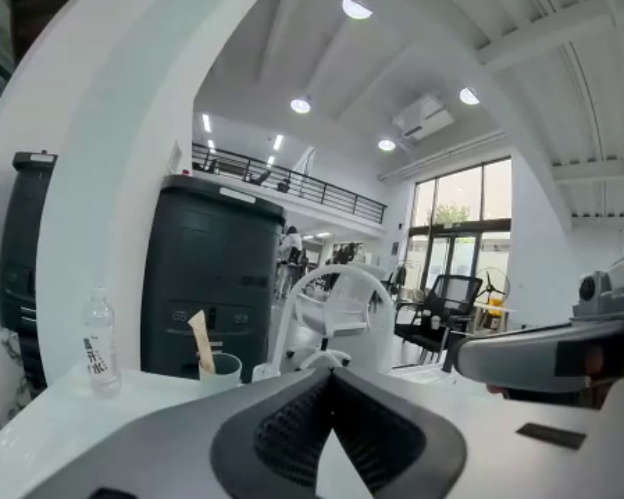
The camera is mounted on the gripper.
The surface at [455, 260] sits 475.3 cm from the camera.
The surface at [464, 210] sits 472.0 cm from the camera.
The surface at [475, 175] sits 452.8 cm from the camera.
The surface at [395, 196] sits 689.5 cm from the camera.
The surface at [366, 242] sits 728.4 cm from the camera.
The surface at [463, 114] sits 408.1 cm from the camera.
